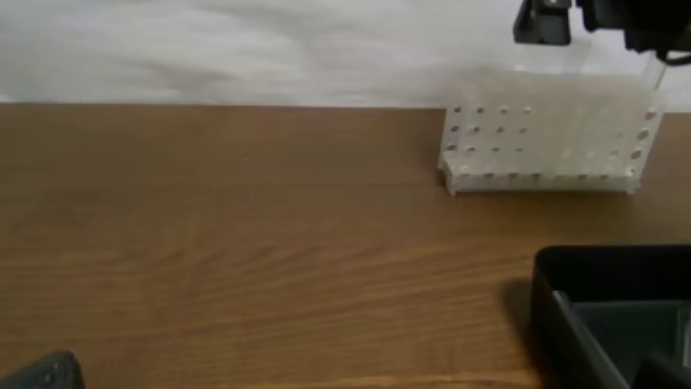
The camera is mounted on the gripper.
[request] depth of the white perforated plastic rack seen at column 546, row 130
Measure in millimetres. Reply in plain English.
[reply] The depth of the white perforated plastic rack seen at column 546, row 130 is 476 millimetres.
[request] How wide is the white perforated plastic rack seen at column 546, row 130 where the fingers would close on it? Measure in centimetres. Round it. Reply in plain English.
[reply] The white perforated plastic rack seen at column 546, row 130 measures 10 centimetres across.
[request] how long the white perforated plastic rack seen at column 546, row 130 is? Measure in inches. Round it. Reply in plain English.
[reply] The span of the white perforated plastic rack seen at column 546, row 130 along its longest direction is 7 inches.
